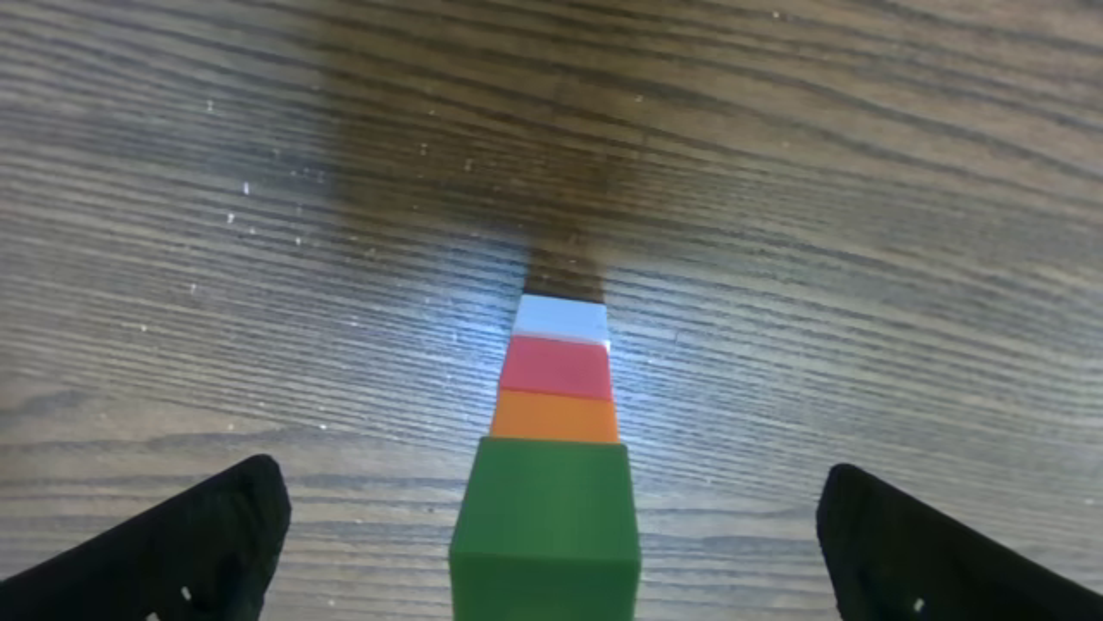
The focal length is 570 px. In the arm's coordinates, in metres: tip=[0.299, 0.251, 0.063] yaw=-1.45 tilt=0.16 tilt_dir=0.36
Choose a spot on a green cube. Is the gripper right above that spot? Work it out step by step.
Green cube: pixel (547, 518)
Where the gripper would land: (550, 489)
Offset right in the image ≈ -0.001 m
Offset up in the image ≈ 0.002 m
Image right, in the arm's axes = (cos(yaw), sin(yaw)) = (cos(-1.45), sin(-1.45)) = (0.121, -0.993)
Image up, in the arm's axes = (-sin(yaw), cos(yaw)) = (0.993, 0.121)
Move = offset right * image right + offset up * image up = -0.001 * (0.121, -0.993) + 0.002 * (0.993, 0.121) = (0.002, 0.001) m
Goal = tip + move = (0.299, 0.251) + (0.002, 0.001) = (0.301, 0.252) m
Distance to move = sqrt(0.002^2 + 0.001^2) = 0.002 m
Lined up (within 0.02 m)? 0.002 < 0.02, so yes
